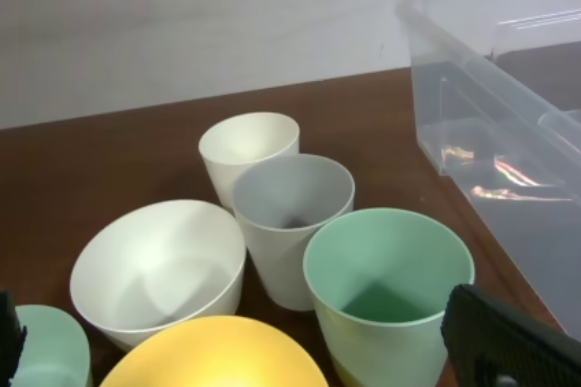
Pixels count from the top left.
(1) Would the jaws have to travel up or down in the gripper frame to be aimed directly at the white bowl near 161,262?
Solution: down
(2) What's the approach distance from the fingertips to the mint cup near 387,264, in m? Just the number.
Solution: 0.13
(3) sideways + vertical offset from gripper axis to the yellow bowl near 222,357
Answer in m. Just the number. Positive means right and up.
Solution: [-0.01, -0.14]
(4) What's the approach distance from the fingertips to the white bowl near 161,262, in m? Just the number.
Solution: 0.21
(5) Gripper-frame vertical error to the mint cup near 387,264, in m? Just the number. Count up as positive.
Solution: -0.10
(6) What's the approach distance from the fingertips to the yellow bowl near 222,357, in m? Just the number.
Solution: 0.10
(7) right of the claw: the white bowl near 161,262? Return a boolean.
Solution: False
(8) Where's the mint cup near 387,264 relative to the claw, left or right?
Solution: right
